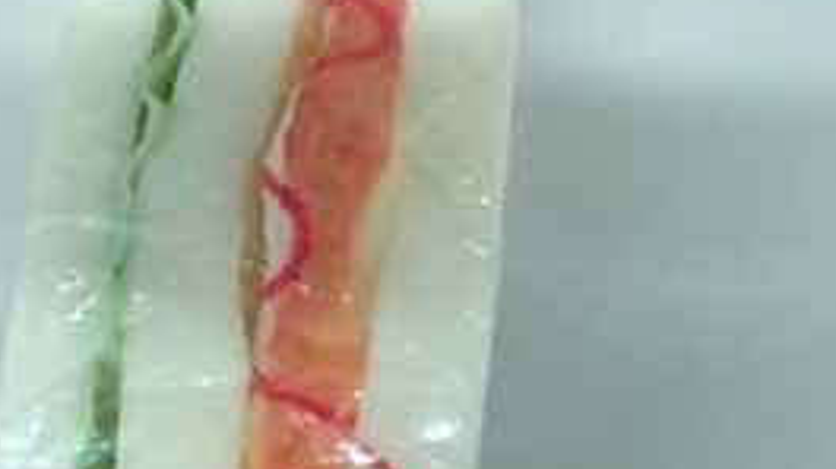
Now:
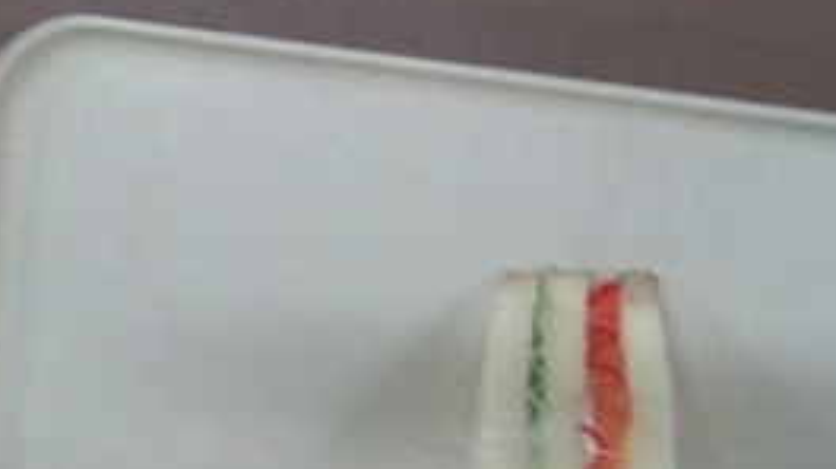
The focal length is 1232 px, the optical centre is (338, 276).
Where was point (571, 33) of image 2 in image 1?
out of view
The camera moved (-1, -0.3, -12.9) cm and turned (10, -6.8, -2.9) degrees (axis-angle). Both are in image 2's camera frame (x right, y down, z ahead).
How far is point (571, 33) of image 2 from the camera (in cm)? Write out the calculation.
Same point in image 1: out of view, so can't triangulate
Depth by eye ≈ 35.9 cm
